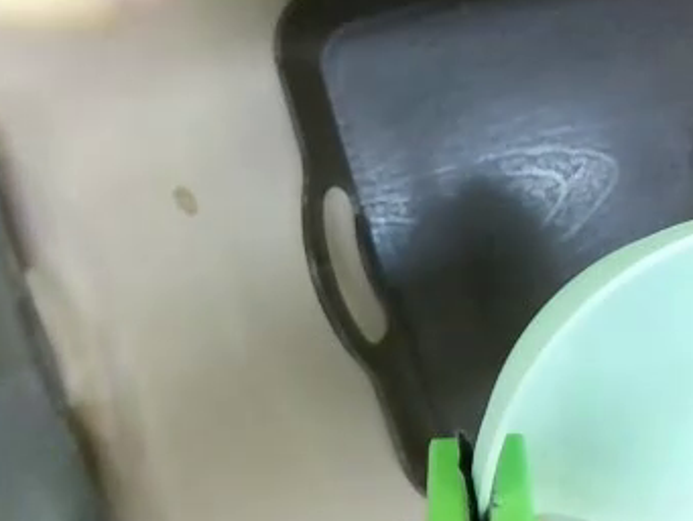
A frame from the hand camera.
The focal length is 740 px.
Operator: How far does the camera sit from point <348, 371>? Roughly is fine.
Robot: The z-distance from the camera to point <348, 371> is 406 mm.
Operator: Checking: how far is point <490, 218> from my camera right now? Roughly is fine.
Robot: Relative to the camera, point <490, 218> sits at a depth of 377 mm.
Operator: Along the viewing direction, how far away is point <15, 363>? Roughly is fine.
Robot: Point <15, 363> appears at a camera distance of 393 mm.
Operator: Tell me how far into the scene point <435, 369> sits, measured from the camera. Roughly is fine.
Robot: Point <435, 369> has a depth from the camera of 391 mm.
